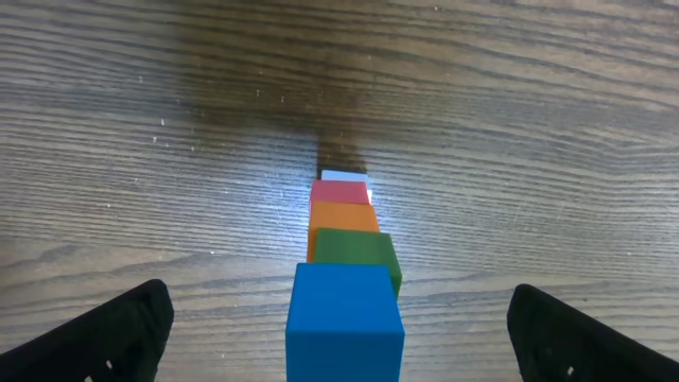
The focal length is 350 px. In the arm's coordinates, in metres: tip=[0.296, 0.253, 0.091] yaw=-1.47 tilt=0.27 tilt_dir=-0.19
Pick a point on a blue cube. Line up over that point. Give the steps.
Blue cube: at (345, 334)
Where the gripper would land: (341, 297)
Gap right in the picture ≈ 0.000 m
Gap up in the picture ≈ 0.001 m
Picture right, in the arm's axes = (cos(yaw), sin(yaw)) = (cos(-1.47), sin(-1.47)) = (0.101, -0.995)
Picture up, in the arm's axes = (-sin(yaw), cos(yaw)) = (0.995, 0.101)
Move = gap right × picture right + gap up × picture up = 0.000 × (0.101, -0.995) + 0.001 × (0.995, 0.101) = (0.001, 0.000) m
New position = tip + move = (0.296, 0.253) + (0.001, 0.000) = (0.297, 0.253) m
Distance to move = √(0.001² + 0.000²) = 0.001 m
Lined up before moving (within 0.02 m)? 0.001 < 0.02, so yes
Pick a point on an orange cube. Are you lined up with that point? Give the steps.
Orange cube: at (333, 215)
Where the gripper would land: (341, 297)
Gap right in the picture ≈ -0.003 m
Gap up in the picture ≈ 0.008 m
Picture right, in the arm's axes = (cos(yaw), sin(yaw)) = (cos(-1.47), sin(-1.47)) = (0.101, -0.995)
Picture up, in the arm's axes = (-sin(yaw), cos(yaw)) = (0.995, 0.101)
Move = gap right × picture right + gap up × picture up = -0.003 × (0.101, -0.995) + 0.008 × (0.995, 0.101) = (0.008, 0.004) m
New position = tip + move = (0.296, 0.253) + (0.008, 0.004) = (0.304, 0.257) m
Distance to move = √(0.008² + 0.004²) = 0.009 m
Lined up (within 0.02 m)? 0.009 < 0.02, so yes
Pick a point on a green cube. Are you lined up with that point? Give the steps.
Green cube: at (345, 247)
Where the gripper would land: (341, 297)
Gap right in the picture ≈ 0.001 m
Gap up in the picture ≈ 0.005 m
Picture right, in the arm's axes = (cos(yaw), sin(yaw)) = (cos(-1.47), sin(-1.47)) = (0.101, -0.995)
Picture up, in the arm's axes = (-sin(yaw), cos(yaw)) = (0.995, 0.101)
Move = gap right × picture right + gap up × picture up = 0.001 × (0.101, -0.995) + 0.005 × (0.995, 0.101) = (0.005, 0.000) m
New position = tip + move = (0.296, 0.253) + (0.005, 0.000) = (0.301, 0.253) m
Distance to move = √(0.005² + 0.000²) = 0.005 m
Lined up (within 0.02 m)? 0.005 < 0.02, so yes
